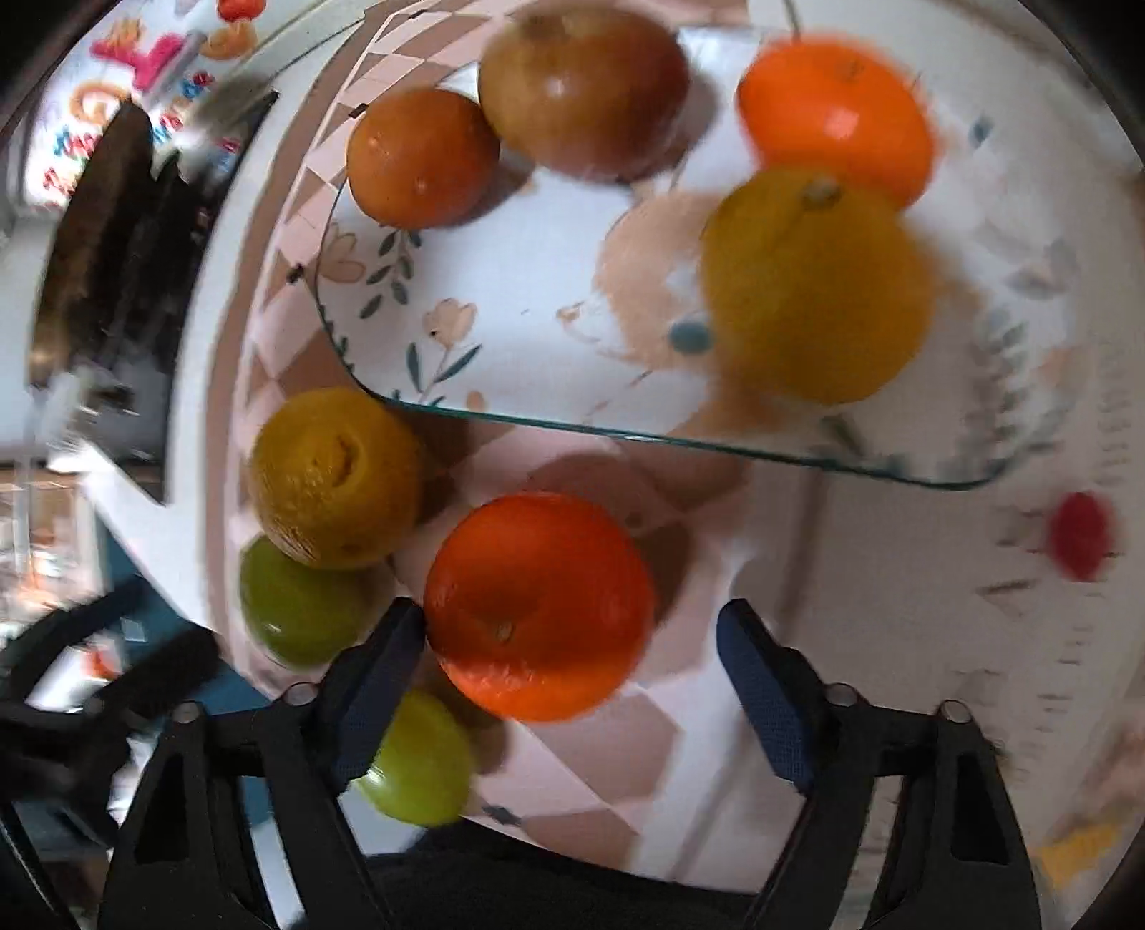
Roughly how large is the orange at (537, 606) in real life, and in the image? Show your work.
Physical size ~ 5.7 cm
Opposite edges: (457, 526), (617, 686)
Apparent size = sqrt((617 - 457)**2 + (686 - 526)**2) = 226 px
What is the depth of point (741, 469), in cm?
12.6
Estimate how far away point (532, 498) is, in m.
0.113
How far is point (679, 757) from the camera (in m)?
0.135
